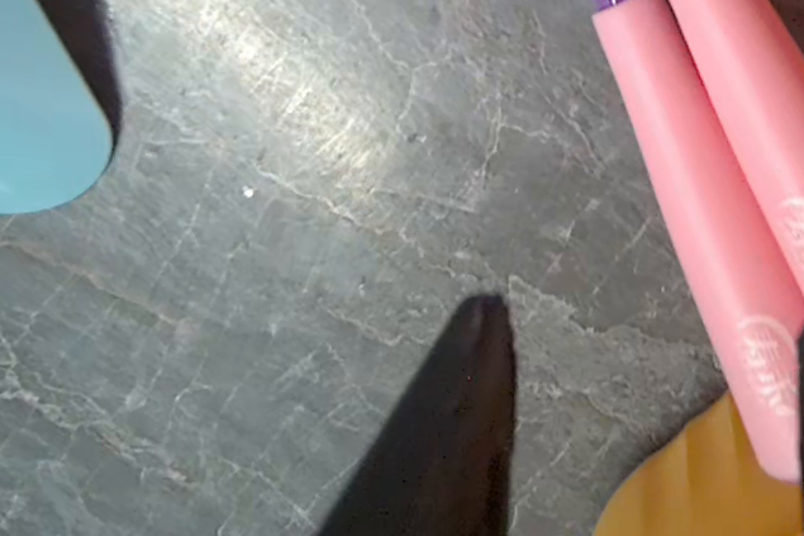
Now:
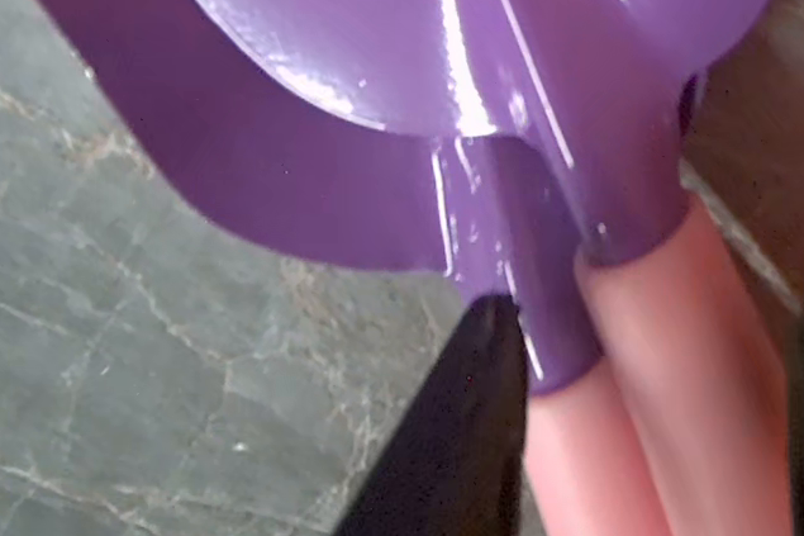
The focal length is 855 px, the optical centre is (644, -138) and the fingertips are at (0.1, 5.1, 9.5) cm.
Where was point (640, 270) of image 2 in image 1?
out of view
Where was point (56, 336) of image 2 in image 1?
[307, 59]
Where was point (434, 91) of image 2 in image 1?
out of view
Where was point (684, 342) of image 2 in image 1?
out of view
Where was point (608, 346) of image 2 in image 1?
out of view
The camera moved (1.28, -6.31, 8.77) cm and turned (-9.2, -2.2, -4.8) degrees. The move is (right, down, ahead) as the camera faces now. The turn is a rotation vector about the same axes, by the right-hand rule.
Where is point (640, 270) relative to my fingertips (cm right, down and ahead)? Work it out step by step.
Match in image 1: out of view, so can't triangulate
Estimated depth ≈ 9.8 cm
Right of the camera ≈ 0.0 cm
Down from the camera ≈ 4.3 cm
From the fingertips = (right, down, depth) − fingertips = (0.0, 4.3, 9.8) − (0.1, 5.1, 9.5) = (-0.1, -0.8, 0.3) cm
Is that point where the fingertips would close? maybe
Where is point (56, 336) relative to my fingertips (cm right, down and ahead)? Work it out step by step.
Match in image 1: (307, 59)
Lens distortion: small
Corrected for the turn = (307, 59) rotated by (9.2, 2.2, 4.8) degrees = (342, -109)
Parallax in y = -109 − 336 = -445 px
Pixels from centre = -109 − (-138) = 29 px
Depth = (focal length × move down − pixels from centre × move ahead) ÷ parallax = (855 × (-6.31) − 29 × 8.77) ÷ (-445) = (-5395.05 − 254.33) ÷ (-445) = -5649.38 ÷ (-445) = 12.7 cm
Right of the camera ≈ -8.8 cm
Down from the camera ≈ 6.6 cm
From the fingertips = (right, down, depth) − fingertips = (-8.8, 6.6, 12.7) − (0.1, 5.1, 9.5) = (-8.9, 1.5, 3.2) cm
Is that point where the fingertips would close? no
